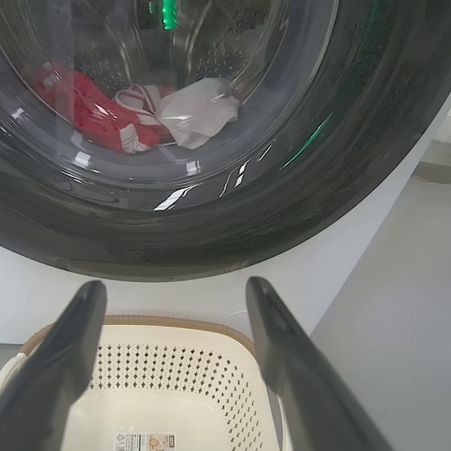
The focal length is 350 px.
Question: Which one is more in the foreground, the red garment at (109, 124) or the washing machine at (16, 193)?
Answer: The washing machine

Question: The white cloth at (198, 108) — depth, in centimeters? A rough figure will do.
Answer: Approximately 41 centimeters

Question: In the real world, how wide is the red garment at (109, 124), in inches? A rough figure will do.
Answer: Approximately 2 inches

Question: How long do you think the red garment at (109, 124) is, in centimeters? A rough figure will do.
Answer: Approximately 14 centimeters

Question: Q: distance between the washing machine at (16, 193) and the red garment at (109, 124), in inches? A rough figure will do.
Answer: Approximately 5 inches

